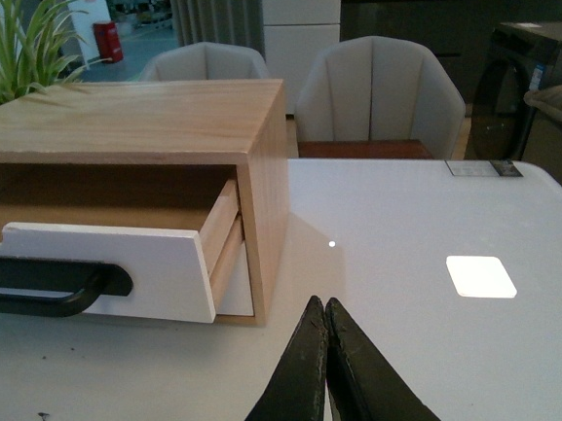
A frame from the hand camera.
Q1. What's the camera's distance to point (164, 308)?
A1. 28.0 centimetres

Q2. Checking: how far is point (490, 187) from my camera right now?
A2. 72.3 centimetres

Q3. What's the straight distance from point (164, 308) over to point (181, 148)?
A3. 13.7 centimetres

